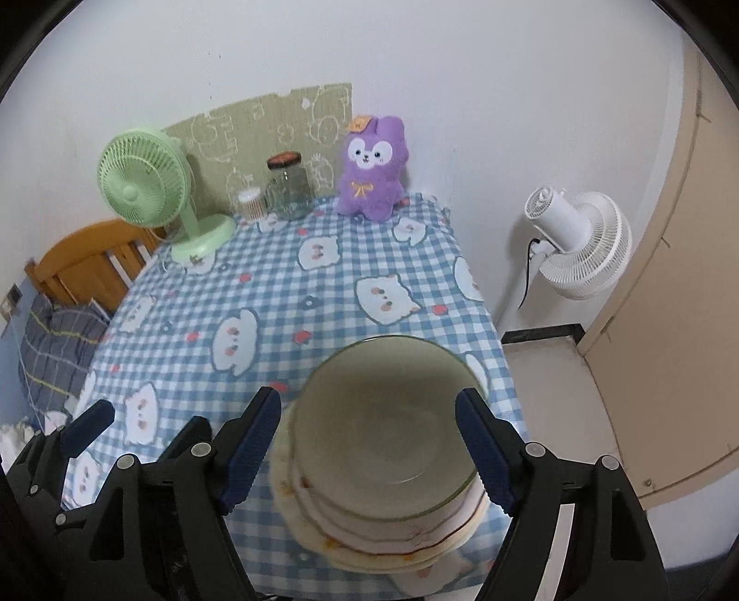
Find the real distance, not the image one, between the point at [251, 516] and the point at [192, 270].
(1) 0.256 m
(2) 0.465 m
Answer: 2
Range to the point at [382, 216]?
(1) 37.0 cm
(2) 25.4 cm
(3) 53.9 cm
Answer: 3
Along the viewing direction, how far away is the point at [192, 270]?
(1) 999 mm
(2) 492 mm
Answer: 2
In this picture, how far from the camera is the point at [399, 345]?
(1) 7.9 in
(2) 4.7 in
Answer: 1
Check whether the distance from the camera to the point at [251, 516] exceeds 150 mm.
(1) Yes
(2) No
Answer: 1
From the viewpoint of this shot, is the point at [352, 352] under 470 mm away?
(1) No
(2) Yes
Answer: 2
